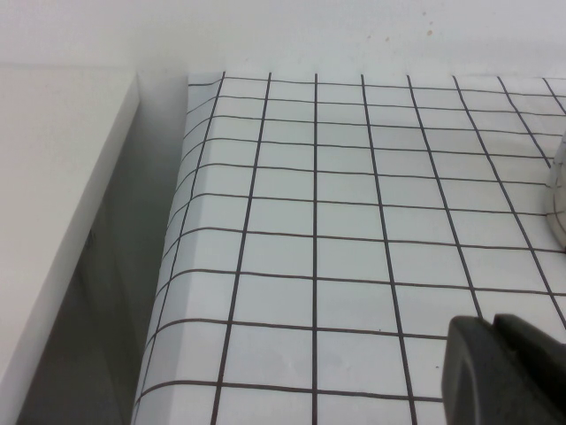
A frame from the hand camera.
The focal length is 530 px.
How far would I have to move to get from the white ledge seen at (53, 196) to the point at (26, 165) in a straight line? Give it in cm. Just the number.
=> 4.7
Is the point at (223, 245) less than 50 cm out from the lens?
=> Yep.
What is the distance between the camera and the point at (547, 307)? Give it in cm. Just the number.
=> 31.3
What's the distance to the white ledge seen at (53, 196) from the camera position? Give it in cm. Just the number.
=> 36.7
Is the point at (28, 45) farther from the camera than the point at (400, 193)?
=> Yep.
